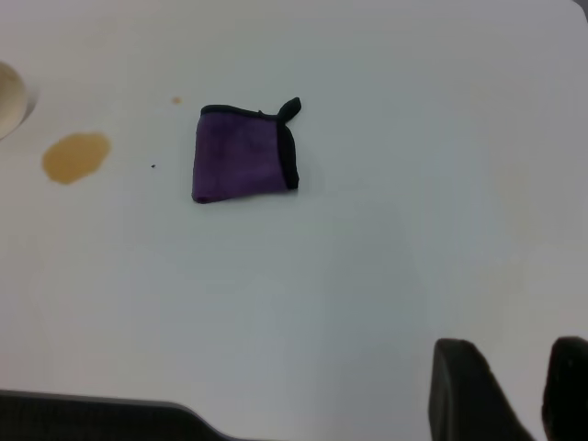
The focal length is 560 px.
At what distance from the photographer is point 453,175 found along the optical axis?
57.8 cm

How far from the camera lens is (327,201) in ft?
1.843

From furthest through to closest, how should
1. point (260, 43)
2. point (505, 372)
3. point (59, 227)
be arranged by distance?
1. point (260, 43)
2. point (59, 227)
3. point (505, 372)

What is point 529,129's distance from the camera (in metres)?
0.611

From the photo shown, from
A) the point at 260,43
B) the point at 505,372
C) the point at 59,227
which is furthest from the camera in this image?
the point at 260,43

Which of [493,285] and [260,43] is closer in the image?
[493,285]

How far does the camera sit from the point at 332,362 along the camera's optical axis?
47.7 centimetres

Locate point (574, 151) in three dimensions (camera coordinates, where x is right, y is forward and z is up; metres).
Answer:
(0.302, 0.596, 0.078)

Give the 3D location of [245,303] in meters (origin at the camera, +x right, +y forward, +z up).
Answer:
(-0.039, 0.505, -0.071)

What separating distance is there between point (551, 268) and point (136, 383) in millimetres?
386

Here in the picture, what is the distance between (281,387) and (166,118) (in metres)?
0.321

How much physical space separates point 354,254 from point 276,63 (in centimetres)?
26.7

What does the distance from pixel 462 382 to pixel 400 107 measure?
0.559m

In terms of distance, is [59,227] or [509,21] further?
[509,21]

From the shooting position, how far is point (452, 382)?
4.00 inches

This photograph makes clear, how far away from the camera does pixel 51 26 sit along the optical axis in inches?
27.40

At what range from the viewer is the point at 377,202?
1.841ft

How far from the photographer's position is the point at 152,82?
646 mm

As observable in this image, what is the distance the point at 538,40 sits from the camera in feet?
2.246

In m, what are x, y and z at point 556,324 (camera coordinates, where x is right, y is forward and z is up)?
(0.234, 0.494, -0.087)

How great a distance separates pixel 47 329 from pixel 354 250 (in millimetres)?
285

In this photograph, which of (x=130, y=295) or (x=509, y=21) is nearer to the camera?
(x=130, y=295)

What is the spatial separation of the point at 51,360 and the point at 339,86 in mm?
413
